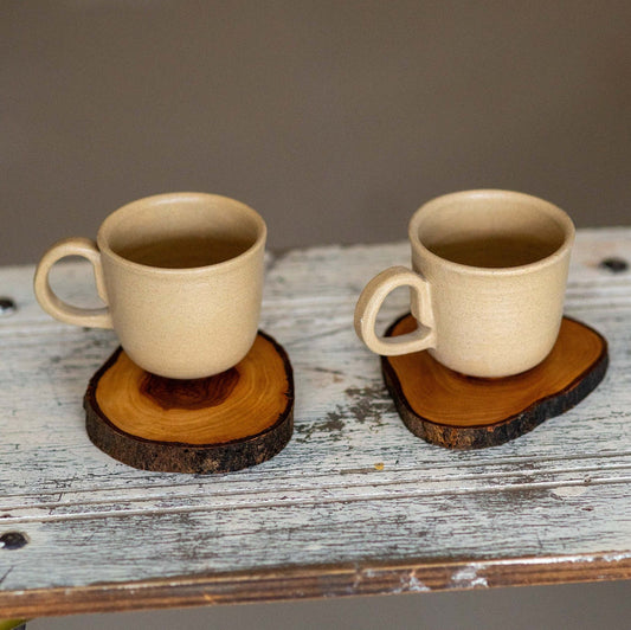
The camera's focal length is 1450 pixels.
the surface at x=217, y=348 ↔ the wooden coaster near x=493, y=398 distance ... 13.2 centimeters
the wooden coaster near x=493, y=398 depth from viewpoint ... 68.3 centimeters
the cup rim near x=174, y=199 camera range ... 69.9 centimeters
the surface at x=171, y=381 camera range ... 70.0 centimeters
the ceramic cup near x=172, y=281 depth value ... 64.4 centimeters
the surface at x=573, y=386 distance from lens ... 69.1 centimeters
